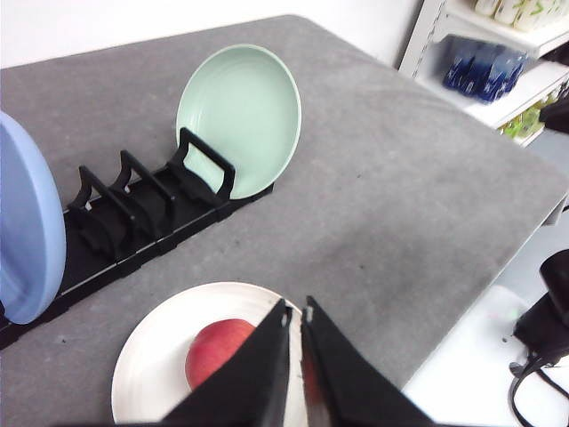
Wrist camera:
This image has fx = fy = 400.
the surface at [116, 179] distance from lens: 51.5 centimeters
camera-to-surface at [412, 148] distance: 75.1 centimeters
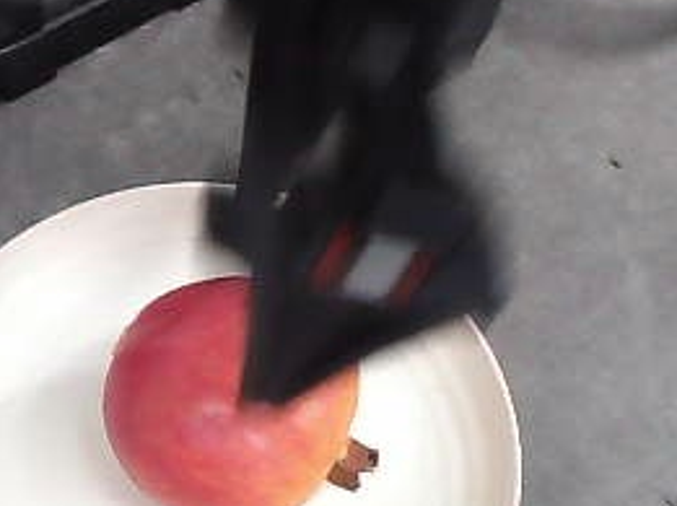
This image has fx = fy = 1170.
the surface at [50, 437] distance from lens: 39.2 centimeters
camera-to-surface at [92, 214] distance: 42.1 centimeters
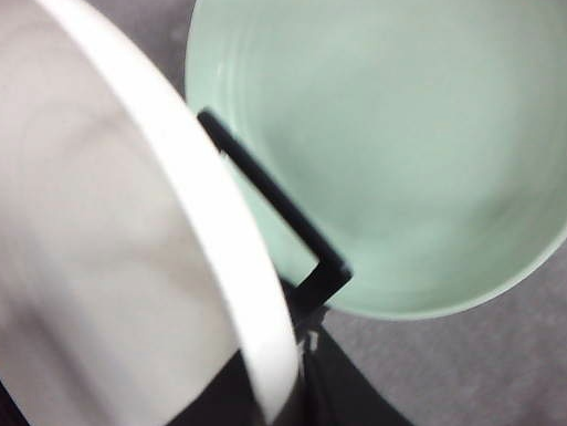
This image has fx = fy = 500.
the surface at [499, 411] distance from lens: 28.8 centimeters
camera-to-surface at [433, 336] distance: 29.9 centimeters
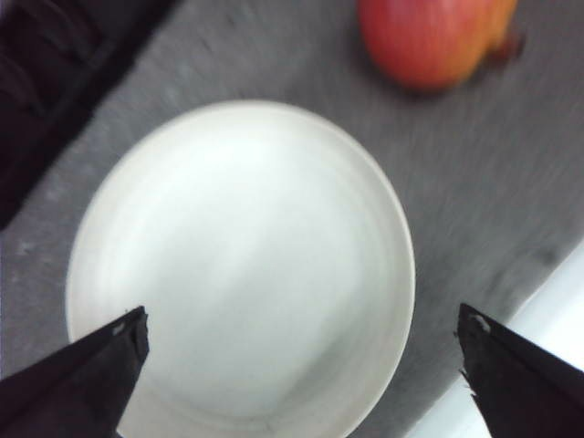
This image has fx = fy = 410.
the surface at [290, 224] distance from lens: 25.2 centimeters
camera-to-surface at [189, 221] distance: 26.7 centimeters
